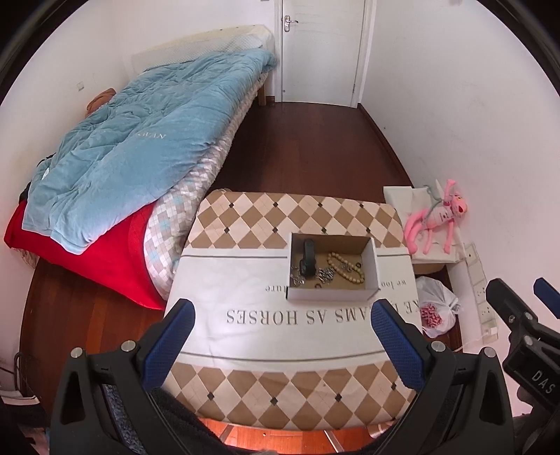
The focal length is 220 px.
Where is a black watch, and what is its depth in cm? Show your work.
Location: (308, 261)
Edges: (307, 238), (307, 277)
Span in pixels = 277 - 238 = 39 px
Actual span ≈ 8.3 cm
Distance from the camera = focal length · actual span / span in pixels = 220 · 8.3 / 39 = 46.8 cm
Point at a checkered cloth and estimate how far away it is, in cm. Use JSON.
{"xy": [280, 396], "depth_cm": 32.1}
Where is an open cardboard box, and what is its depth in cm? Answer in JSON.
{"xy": [333, 293], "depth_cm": 38.9}
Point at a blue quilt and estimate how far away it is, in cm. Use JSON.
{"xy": [140, 151], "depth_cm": 46.7}
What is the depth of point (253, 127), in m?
1.710
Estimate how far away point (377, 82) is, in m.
1.468
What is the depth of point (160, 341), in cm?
7.1
